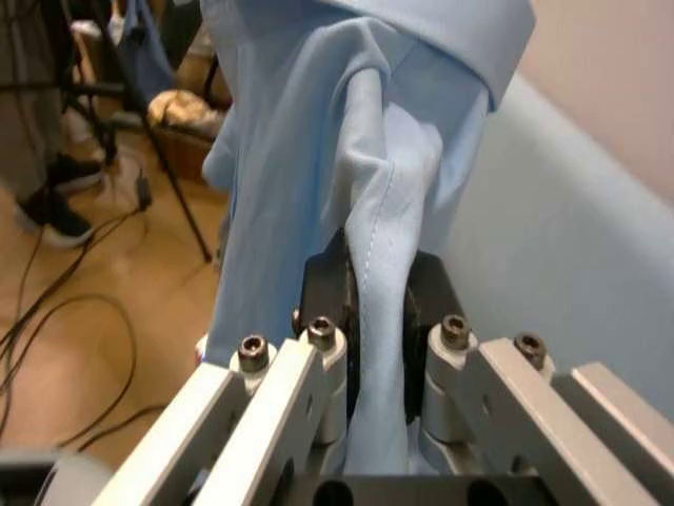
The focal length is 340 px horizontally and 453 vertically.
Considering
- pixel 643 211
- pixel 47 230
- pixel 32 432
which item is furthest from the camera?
pixel 47 230

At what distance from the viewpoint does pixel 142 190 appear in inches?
57.75

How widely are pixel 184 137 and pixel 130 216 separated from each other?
34.8 centimetres

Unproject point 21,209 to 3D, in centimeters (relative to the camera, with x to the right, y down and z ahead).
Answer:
(-114.0, -12.7, 124.1)

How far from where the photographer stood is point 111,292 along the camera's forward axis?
117.9cm

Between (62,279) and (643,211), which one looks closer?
(643,211)

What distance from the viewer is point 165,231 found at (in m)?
1.388

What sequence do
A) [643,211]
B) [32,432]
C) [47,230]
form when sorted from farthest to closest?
[47,230]
[32,432]
[643,211]

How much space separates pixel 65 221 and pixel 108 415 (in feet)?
2.140

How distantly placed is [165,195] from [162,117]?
25.3 centimetres

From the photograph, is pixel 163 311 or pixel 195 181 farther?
pixel 195 181

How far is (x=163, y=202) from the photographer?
4.879ft

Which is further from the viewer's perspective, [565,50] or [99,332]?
[99,332]

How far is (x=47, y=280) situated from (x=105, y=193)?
0.403 metres

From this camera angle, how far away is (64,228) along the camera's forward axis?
1256mm

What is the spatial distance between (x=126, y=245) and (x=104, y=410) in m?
0.531

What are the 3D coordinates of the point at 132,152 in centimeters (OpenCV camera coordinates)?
(-98.0, -37.7, 165.7)

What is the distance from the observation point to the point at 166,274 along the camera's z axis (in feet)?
4.144

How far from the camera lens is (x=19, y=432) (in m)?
0.887

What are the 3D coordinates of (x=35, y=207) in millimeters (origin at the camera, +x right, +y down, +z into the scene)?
(-1092, -133, 1243)

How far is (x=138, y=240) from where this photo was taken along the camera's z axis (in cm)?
133.8

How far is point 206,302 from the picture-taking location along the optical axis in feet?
3.995

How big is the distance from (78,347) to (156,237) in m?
0.421
